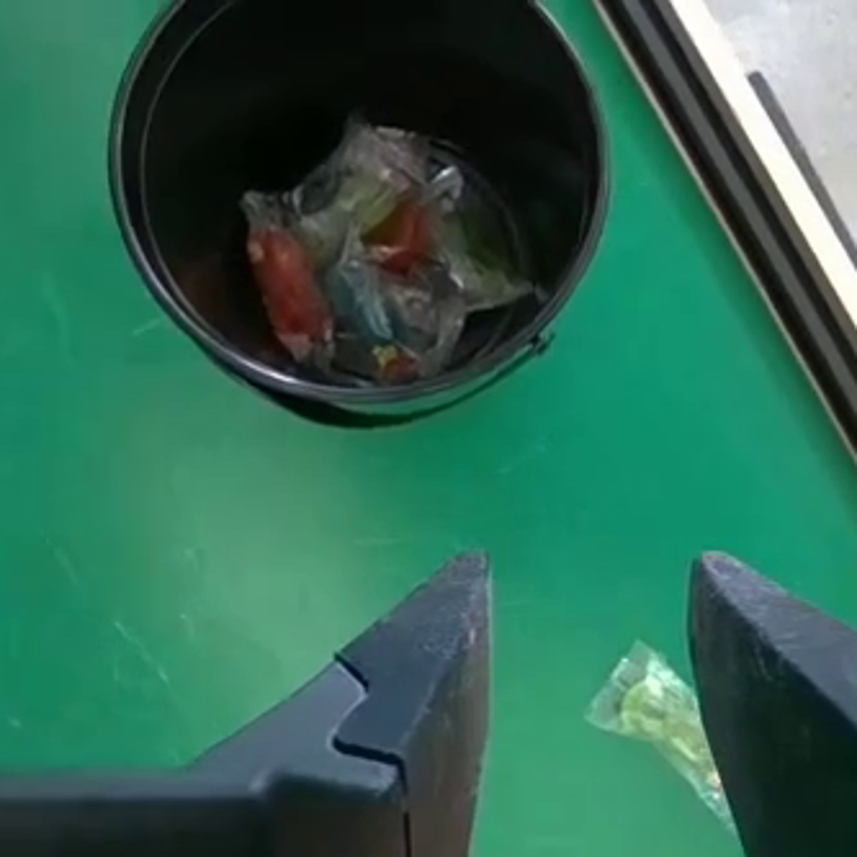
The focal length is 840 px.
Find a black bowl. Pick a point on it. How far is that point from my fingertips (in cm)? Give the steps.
Where the fingertips would meet: pixel (612, 601), depth ≈ 10.9 cm
Black bowl: pixel (253, 78), depth ≈ 28.9 cm
Forward = object depth - fingertip depth = 28.9 - 10.9 = 18.0 cm
Right of the fingertips ≈ -10.7 cm
Down from the fingertips ≈ -15.0 cm
Straight-line distance = √(forward² + right² + down²) = √(18.0² + (-10.7)² + (-15.0)²) = 25.8 cm
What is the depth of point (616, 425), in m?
0.365
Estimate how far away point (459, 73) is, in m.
0.309
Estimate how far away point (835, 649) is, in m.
0.077
